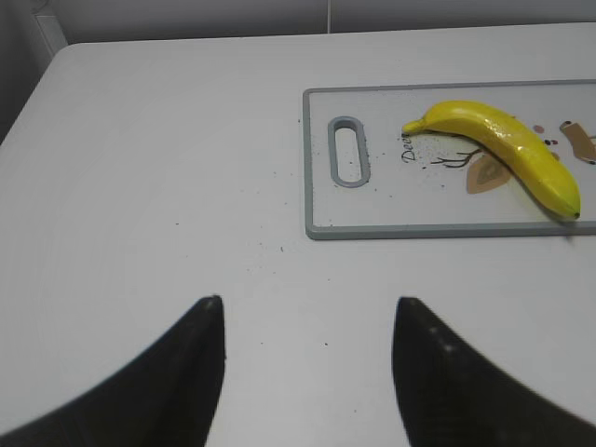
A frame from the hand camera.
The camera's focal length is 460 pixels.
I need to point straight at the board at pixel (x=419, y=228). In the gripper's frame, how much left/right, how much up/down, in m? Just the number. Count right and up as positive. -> (0.105, -0.091)
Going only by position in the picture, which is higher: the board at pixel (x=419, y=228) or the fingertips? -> the board at pixel (x=419, y=228)
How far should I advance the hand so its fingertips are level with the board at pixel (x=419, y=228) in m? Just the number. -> 0.287
